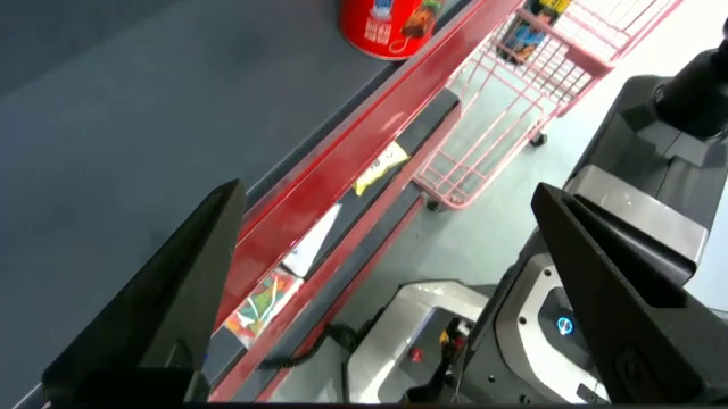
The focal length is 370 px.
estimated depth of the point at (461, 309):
944 mm.
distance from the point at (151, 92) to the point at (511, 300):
344 mm.
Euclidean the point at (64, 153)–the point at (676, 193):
552 mm.
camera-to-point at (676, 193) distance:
413 mm.
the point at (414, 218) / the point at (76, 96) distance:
1074 mm.
